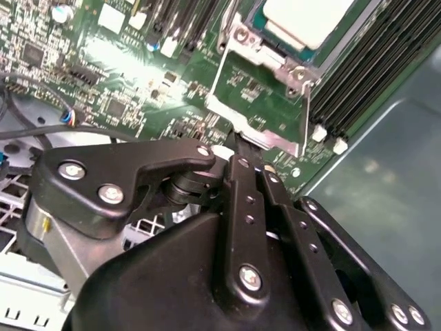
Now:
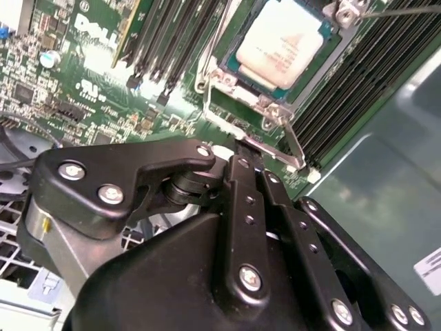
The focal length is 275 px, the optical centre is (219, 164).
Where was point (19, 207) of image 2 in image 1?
[27, 182]
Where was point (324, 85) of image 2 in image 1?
[355, 45]
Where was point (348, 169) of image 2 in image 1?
[377, 139]
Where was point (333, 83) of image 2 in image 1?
[364, 44]
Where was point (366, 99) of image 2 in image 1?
[398, 62]
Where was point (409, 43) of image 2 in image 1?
out of view
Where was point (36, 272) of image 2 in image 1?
hidden
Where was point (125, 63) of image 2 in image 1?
[144, 15]
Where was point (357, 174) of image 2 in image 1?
[389, 142]
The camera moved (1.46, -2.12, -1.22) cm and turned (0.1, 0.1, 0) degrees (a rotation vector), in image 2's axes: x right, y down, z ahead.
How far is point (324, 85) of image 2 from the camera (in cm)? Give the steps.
Match in image 1: (355, 45)
Lens distortion: small
Corrected for the turn = (355, 45) rotated by (-0.1, -0.1, 0) degrees = (354, 46)
Shift in y = 46 - 85 = -39 px
Pixels from centre = 46 - 164 = -118 px
Depth = (focal length * move down - pixels from centre * move ahead) / shift = (275 * (-2.12) - (-118) * (-1.22)) / (-39) = (-583 - 143.96) / (-39) = -726.96 / (-39) = 18.6 cm
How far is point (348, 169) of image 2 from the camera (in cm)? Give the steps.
Match in image 1: (377, 139)
Lens distortion: small
Corrected for the turn = (377, 139) rotated by (-0.1, -0.1, 0) degrees = (376, 140)
Shift in y = 140 - 169 = -29 px
Pixels from centre = 140 - 164 = -24 px
Depth = (focal length * move down - pixels from centre * move ahead) / shift = (275 * (-2.12) - (-24) * (-1.22)) / (-29) = (-583 - 29.28) / (-29) = -612.28 / (-29) = 21.1 cm
